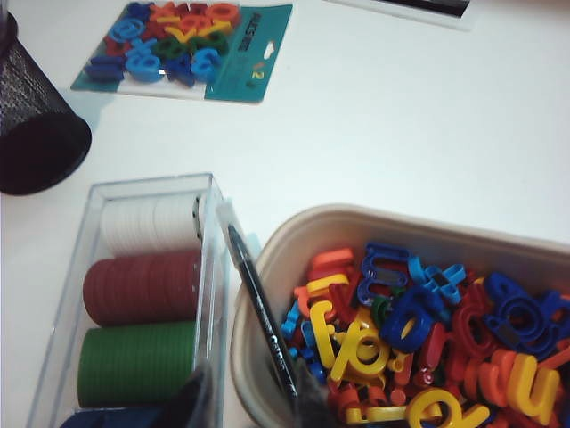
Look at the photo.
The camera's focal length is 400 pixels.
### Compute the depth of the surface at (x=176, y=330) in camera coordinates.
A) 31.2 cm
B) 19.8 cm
B

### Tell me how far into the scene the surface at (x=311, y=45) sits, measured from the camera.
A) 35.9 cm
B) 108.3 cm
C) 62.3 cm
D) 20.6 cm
A

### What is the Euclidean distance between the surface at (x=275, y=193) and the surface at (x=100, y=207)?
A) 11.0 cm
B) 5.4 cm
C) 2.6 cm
A

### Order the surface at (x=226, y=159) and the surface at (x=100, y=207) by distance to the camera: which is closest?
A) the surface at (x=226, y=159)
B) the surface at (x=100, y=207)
B

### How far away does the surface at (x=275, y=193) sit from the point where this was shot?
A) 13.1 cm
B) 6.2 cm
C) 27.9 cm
C

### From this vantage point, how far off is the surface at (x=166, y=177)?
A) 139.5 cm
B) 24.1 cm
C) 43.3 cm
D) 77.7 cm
B

